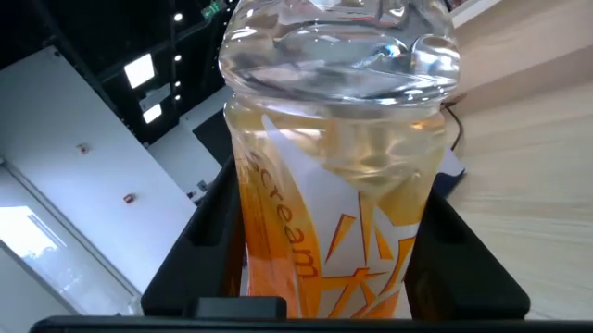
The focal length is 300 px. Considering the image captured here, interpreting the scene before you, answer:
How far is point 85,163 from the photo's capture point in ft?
10.08

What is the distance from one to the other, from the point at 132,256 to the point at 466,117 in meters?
3.36

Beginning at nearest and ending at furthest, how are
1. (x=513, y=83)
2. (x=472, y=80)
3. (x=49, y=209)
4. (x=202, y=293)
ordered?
(x=202, y=293) → (x=513, y=83) → (x=472, y=80) → (x=49, y=209)

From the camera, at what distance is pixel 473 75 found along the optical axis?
71.1 cm

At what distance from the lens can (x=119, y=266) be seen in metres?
3.07

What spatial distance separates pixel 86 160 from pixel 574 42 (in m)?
3.64

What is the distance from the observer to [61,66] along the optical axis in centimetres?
307.4

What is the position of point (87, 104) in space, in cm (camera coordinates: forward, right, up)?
(310.9, -212.9, 64.5)

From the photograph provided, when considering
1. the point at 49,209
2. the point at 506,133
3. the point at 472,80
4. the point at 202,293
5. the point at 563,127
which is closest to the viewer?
the point at 202,293

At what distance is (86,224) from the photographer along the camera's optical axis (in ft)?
9.94

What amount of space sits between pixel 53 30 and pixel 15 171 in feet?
4.47

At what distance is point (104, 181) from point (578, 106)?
357.4 cm

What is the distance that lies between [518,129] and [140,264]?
3432 mm

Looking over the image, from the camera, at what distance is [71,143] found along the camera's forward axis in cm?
304.8

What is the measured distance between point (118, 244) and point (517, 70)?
348.1cm

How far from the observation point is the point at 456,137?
0.58m

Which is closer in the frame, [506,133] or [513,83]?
[506,133]

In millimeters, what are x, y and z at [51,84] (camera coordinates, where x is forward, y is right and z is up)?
(3030, -2434, 823)

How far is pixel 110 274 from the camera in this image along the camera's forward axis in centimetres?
302.5

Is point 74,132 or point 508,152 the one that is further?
point 74,132

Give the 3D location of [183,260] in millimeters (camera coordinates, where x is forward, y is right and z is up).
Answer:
(76, -28, -23)

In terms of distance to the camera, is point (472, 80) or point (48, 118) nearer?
point (472, 80)

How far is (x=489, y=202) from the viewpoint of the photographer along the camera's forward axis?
37.1 cm
